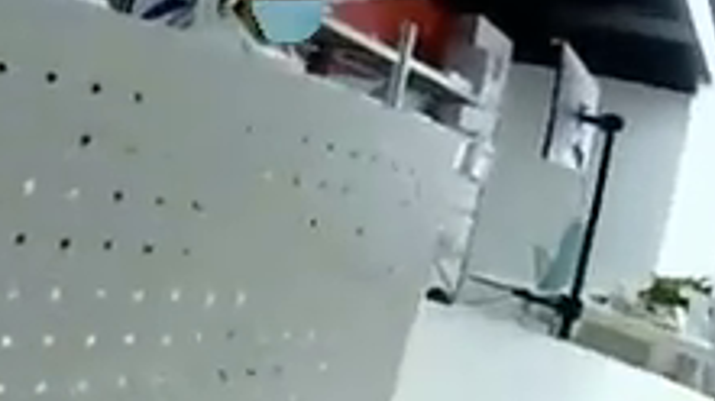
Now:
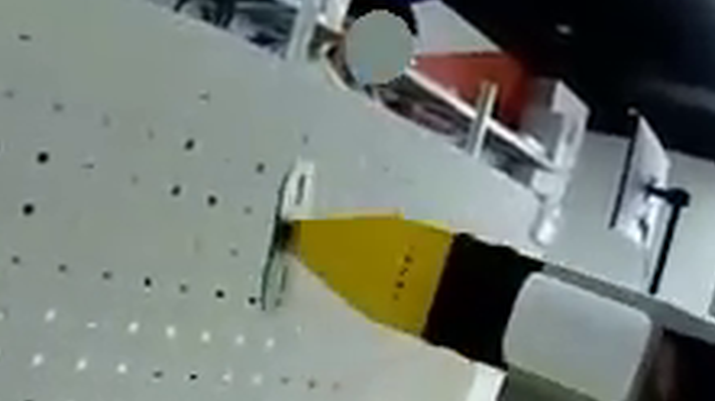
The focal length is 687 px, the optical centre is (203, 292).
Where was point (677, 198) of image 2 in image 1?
[611, 124]
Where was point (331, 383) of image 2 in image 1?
[271, 367]
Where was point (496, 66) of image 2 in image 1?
[415, 7]
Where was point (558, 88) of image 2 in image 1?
[480, 24]
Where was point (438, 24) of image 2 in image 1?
out of view
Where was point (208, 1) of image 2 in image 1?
out of view
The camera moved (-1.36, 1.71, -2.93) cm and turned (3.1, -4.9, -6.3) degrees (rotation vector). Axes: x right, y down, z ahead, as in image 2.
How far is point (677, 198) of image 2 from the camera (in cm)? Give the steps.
Match in image 1: (611, 124)
Lens distortion: too large to triangulate
Depth ≈ 184.4 cm
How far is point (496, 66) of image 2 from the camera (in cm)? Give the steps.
Match in image 1: (415, 7)
Lens distortion: too large to triangulate
Depth ≈ 422.6 cm
